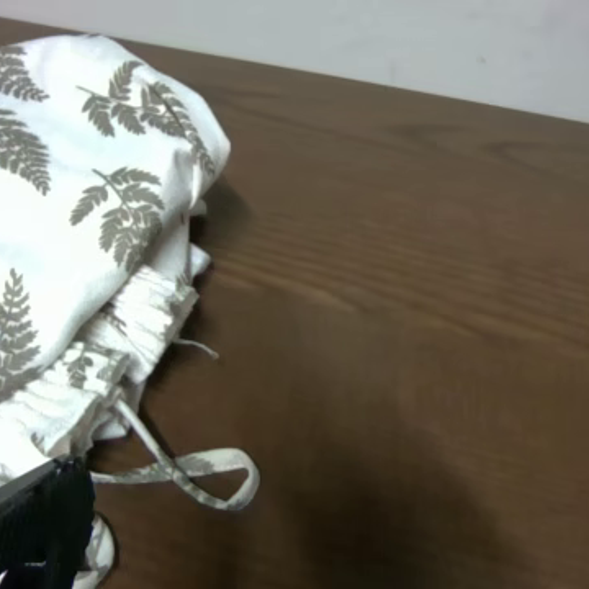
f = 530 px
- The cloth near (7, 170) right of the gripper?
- no
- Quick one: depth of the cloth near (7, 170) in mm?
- about 242 mm
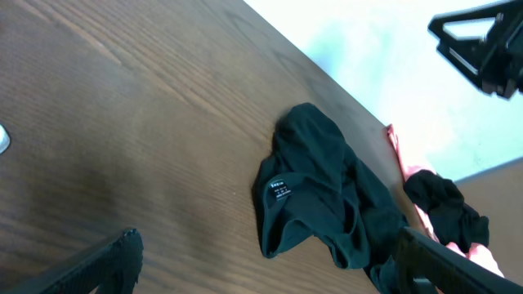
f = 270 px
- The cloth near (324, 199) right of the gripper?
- yes
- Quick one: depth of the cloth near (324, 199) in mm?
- about 349 mm
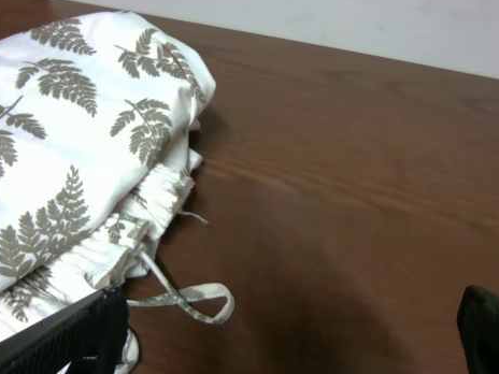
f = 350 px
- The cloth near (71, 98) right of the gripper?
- no
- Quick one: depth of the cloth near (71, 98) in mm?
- about 243 mm
